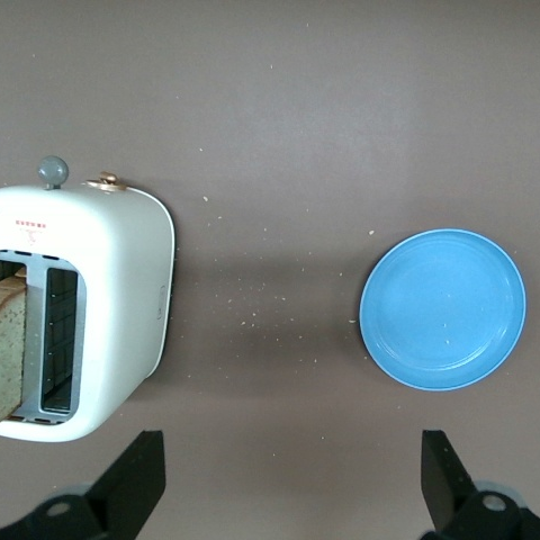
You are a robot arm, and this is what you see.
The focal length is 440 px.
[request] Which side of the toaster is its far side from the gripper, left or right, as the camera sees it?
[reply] left
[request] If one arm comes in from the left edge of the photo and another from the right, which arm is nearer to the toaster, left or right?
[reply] left
